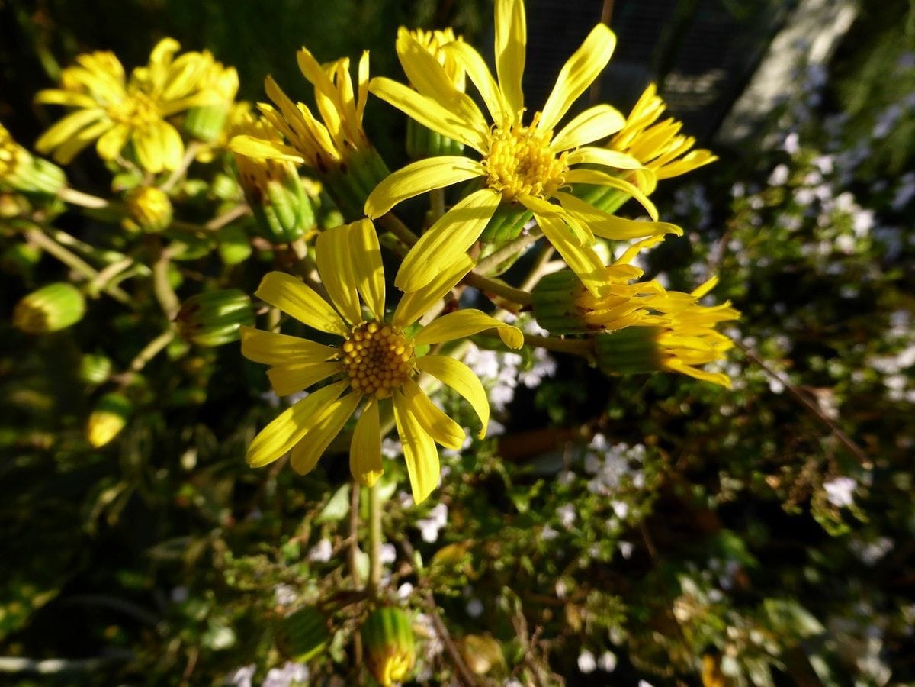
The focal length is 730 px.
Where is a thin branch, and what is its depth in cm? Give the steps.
Pixel: (813, 408)
Edges: (736, 340), (873, 466)
Span in the image = sqrt((873 - 736)^2 + (466 - 340)^2) = 186 px
Physical span: about 4.2 cm
Distance from the camera = focal length * physical span / span in the image = 730 * 4.2 / 186 = 16.5 cm
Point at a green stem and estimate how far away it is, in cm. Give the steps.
Pixel: (374, 540)
Edges: (374, 597), (376, 481)
Span in the image = sqrt((376 - 374)^2 + (597 - 481)^2) = 116 px
Physical span: about 2.4 cm
Distance from the camera = focal length * physical span / span in the image = 730 * 2.4 / 116 = 15.1 cm
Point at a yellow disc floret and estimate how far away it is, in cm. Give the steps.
Pixel: (523, 161)
Edges: (489, 137), (559, 186)
Span in the image = sqrt((559 - 489)^2 + (186 - 137)^2) = 85 px
Physical span: about 1.6 cm
Distance from the camera = focal length * physical span / span in the image = 730 * 1.6 / 85 = 13.7 cm
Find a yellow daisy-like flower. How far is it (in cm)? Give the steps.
Pixel: (364, 362)
Edges: (320, 237), (416, 500)
Span in the image = sqrt((416 - 320)^2 + (500 - 237)^2) = 280 px
Physical span: about 4.9 cm
Distance from the camera = focal length * physical span / span in the image = 730 * 4.9 / 280 = 12.8 cm
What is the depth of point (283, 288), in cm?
12.4
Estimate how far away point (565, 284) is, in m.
0.127
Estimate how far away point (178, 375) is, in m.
0.211
